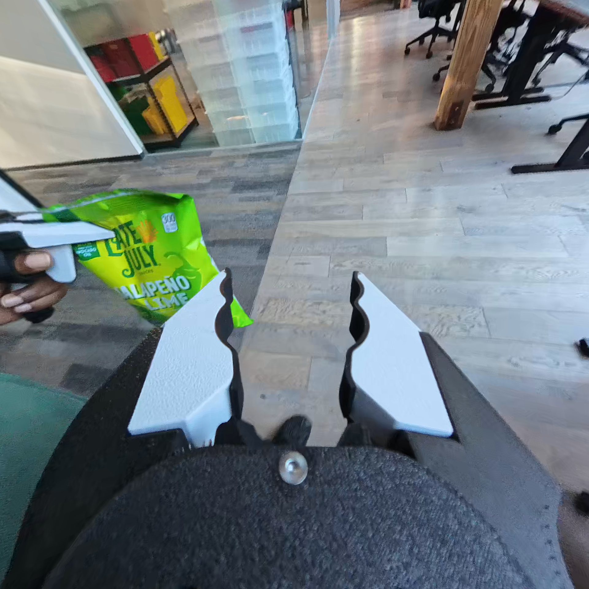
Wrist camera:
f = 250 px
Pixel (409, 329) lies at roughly 9cm from the camera.
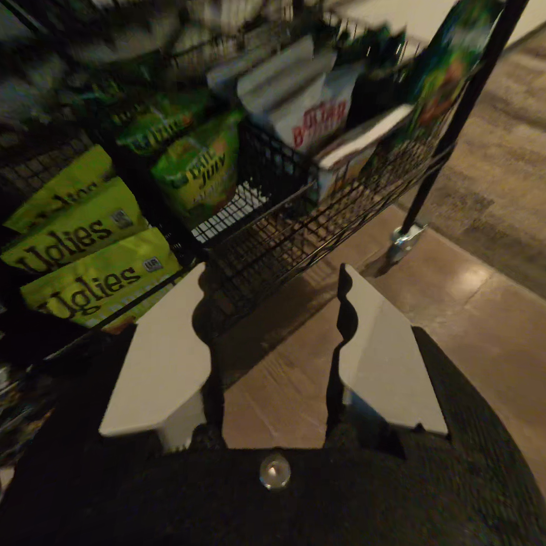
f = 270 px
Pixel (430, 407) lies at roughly 6cm from the camera.
